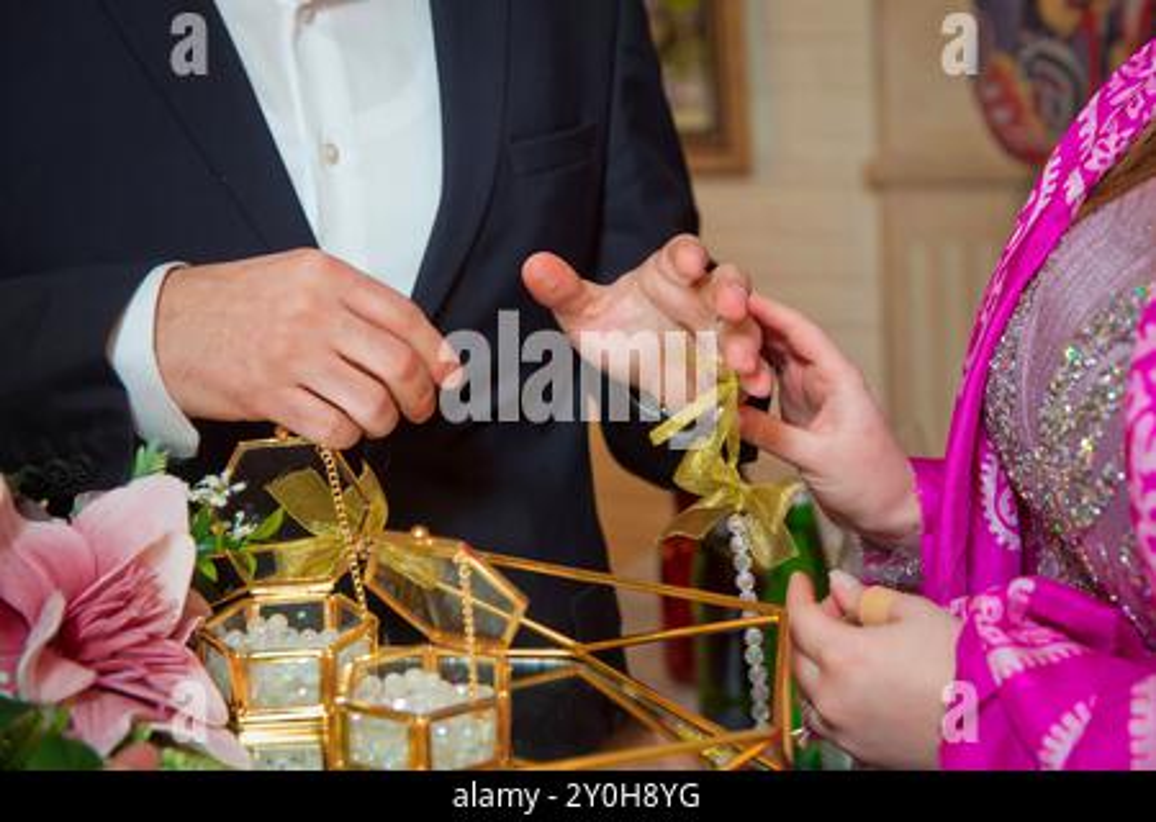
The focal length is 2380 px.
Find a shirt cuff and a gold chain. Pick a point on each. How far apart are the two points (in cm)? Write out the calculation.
Shirt cuff: at (147, 371), depth ≈ 126.8 cm
Gold chain: at (345, 527), depth ≈ 118.3 cm
Offset in the image plane ≈ 13.9 cm
Depth offset = 126.8 - 118.3 = 8.5 cm
Total distance = √(offset in the image plane² + depth offset²) = √(13.9² + 8.5²) = 16.3 cm
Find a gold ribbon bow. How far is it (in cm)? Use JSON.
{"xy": [728, 479], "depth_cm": 120.3}
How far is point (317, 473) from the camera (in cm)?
120.1
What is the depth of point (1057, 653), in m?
1.11
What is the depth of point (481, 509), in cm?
147.2
